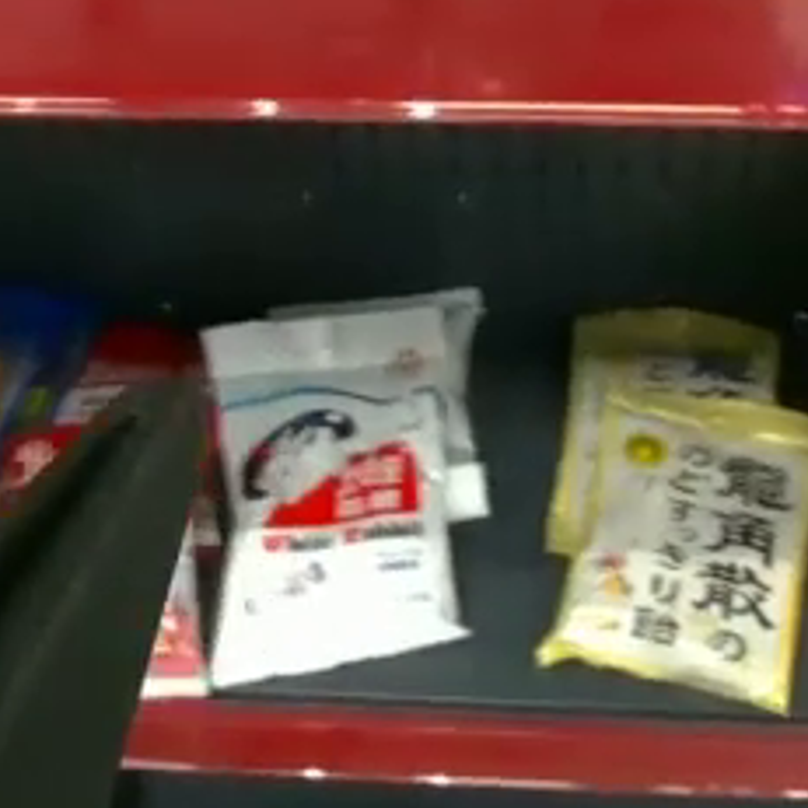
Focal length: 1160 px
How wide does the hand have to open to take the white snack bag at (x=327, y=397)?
0.119 m
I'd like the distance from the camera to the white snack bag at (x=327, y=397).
0.686 m
